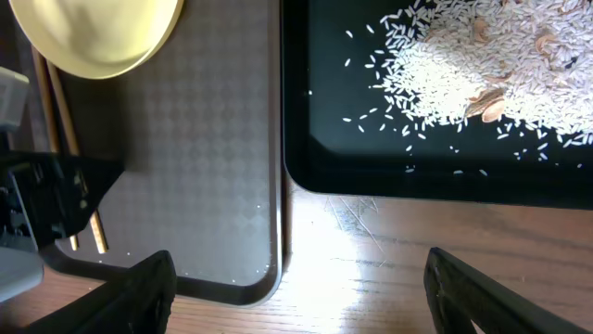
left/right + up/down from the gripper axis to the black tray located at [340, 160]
Right: 3.7 cm, then down: 2.7 cm

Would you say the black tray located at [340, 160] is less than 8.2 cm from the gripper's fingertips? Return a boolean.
False

